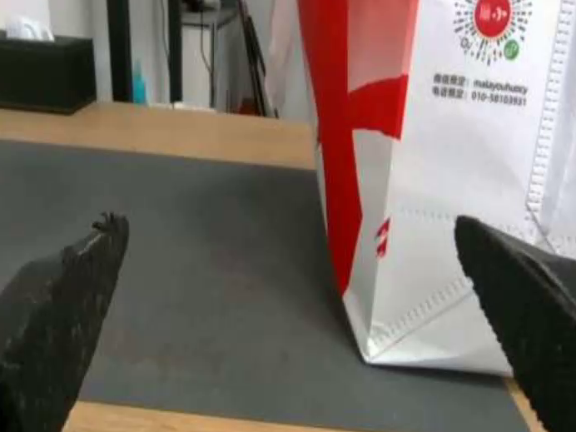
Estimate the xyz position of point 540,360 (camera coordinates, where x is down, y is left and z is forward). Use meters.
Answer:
(0.025, -0.058, 0.095)

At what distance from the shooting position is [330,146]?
1.065 feet

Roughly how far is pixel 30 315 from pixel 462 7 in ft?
0.870

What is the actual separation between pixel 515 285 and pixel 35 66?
0.819 m

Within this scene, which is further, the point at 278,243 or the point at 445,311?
the point at 278,243

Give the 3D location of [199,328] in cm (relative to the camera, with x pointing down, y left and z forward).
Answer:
(7.0, 7.3, 32.7)

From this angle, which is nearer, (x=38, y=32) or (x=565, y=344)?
(x=565, y=344)

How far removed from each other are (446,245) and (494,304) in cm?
18.3

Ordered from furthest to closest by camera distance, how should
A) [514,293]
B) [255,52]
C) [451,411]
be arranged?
[255,52] > [451,411] > [514,293]

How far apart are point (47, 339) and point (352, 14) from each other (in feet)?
0.855

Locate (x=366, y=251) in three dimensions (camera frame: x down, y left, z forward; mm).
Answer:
(20, -58, 304)

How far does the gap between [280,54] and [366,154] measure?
10.4 centimetres

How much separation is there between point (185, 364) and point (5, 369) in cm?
23.9

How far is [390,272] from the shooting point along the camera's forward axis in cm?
29.7

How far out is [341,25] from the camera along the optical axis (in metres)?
0.296

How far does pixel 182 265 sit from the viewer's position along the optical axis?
0.393m

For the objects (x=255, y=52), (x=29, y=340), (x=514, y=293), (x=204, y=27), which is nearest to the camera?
(x=29, y=340)

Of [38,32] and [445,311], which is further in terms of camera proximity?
[38,32]

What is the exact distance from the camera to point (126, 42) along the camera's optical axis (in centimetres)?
94.8

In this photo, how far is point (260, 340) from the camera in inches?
12.82

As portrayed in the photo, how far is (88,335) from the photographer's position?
9.5 cm

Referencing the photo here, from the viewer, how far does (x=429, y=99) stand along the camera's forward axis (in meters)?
0.268

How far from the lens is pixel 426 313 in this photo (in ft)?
0.989
